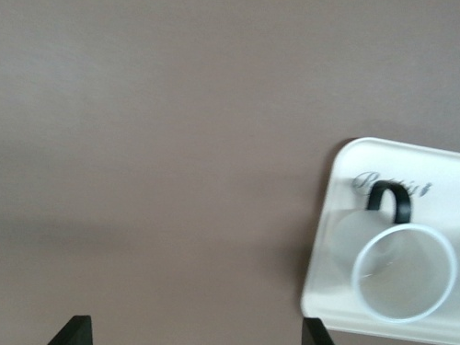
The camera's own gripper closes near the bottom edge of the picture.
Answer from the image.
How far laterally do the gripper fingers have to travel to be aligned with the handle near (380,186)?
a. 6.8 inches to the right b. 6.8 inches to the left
a
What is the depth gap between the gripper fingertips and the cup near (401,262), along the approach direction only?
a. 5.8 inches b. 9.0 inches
b
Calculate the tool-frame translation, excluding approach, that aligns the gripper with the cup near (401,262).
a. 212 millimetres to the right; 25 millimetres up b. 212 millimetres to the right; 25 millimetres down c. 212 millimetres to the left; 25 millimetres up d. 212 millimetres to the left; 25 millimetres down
b
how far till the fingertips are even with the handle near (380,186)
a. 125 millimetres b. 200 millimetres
b
